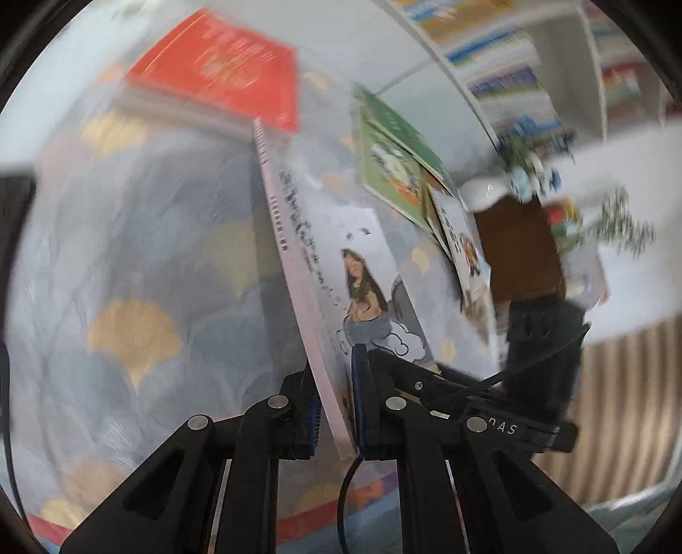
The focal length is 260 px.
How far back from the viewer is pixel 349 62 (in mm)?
371

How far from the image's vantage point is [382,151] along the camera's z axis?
0.364m

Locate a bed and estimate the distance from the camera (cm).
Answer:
(136, 264), 12.0 cm

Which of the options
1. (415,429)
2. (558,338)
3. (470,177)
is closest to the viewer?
(415,429)

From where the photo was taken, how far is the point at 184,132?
155 mm

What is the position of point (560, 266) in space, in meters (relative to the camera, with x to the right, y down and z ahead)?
(0.605, -0.049, 0.528)

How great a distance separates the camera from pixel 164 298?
0.424 ft

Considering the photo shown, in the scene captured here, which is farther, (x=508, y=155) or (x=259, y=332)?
(x=508, y=155)

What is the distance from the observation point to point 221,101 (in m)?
0.154

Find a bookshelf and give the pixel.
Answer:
(511,64)

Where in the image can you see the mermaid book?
(336, 272)

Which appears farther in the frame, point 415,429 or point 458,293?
point 458,293

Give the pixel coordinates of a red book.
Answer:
(222, 68)

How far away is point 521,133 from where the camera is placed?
1.568 feet

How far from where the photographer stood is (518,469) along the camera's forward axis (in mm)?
43

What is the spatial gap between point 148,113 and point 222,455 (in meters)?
0.229

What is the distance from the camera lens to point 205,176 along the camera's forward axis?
164 millimetres

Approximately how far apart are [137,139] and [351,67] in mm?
442

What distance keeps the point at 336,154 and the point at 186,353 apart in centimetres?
26.3

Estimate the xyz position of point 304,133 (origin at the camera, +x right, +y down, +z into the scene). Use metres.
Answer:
(-0.038, -0.166, 0.255)

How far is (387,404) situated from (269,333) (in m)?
0.116
